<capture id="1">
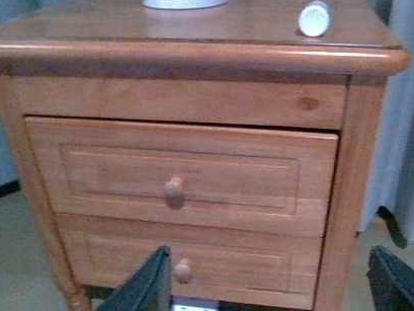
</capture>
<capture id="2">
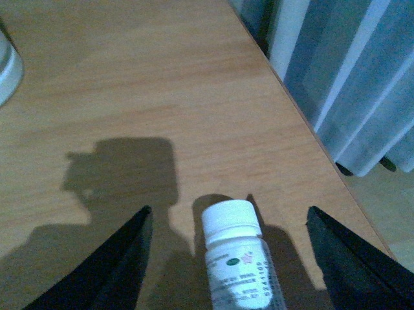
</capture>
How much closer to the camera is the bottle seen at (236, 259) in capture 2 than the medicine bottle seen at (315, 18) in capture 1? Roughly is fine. 0.30 meters
